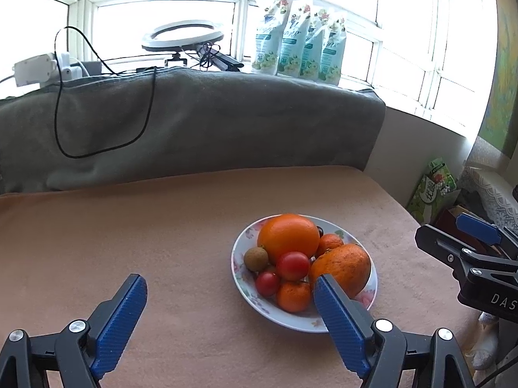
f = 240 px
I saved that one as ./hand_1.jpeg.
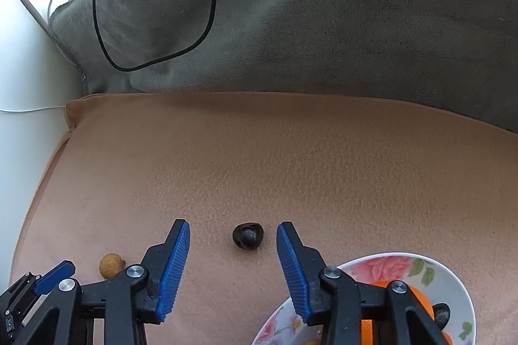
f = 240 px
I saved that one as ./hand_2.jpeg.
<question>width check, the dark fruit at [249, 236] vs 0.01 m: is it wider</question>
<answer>yep</answer>
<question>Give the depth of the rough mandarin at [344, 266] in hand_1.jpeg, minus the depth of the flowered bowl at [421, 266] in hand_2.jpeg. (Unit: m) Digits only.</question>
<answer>0.092</answer>
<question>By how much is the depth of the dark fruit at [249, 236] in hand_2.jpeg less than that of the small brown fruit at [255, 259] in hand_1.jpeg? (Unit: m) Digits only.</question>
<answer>0.070</answer>
